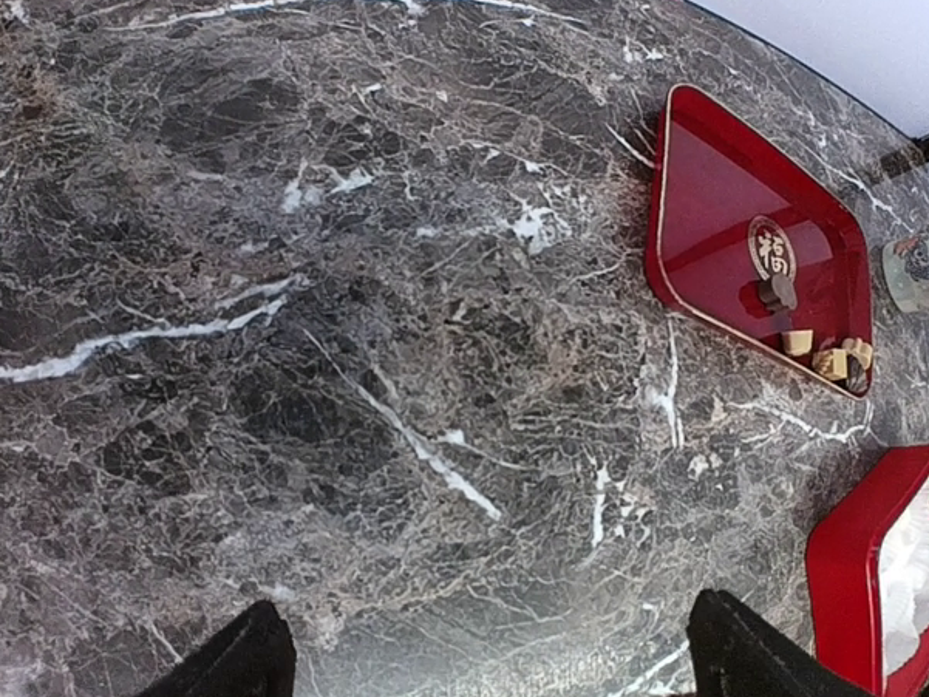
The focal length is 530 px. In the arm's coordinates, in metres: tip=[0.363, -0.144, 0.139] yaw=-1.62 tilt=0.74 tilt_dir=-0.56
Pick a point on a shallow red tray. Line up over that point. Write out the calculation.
Shallow red tray: pixel (722, 176)
Where the gripper would land: (368, 542)
Gap right in the picture ≈ 0.230 m
Gap up in the picture ≈ 0.215 m
Picture right, in the arm's axes = (cos(yaw), sin(yaw)) = (cos(-1.62), sin(-1.62)) = (-0.049, -0.999)
Picture up, in the arm's axes = (-sin(yaw), cos(yaw)) = (0.999, -0.049)
Move = gap right × picture right + gap up × picture up = 0.230 × (-0.049, -0.999) + 0.215 × (0.999, -0.049) = (0.204, -0.240) m
Goal = tip + move = (0.363, -0.144) + (0.204, -0.240) = (0.567, -0.384) m
Distance to move = √(0.204² + (-0.240)²) = 0.315 m
Lined up to begin with (within 0.02 m)? 0.315 ≥ 0.02, so no
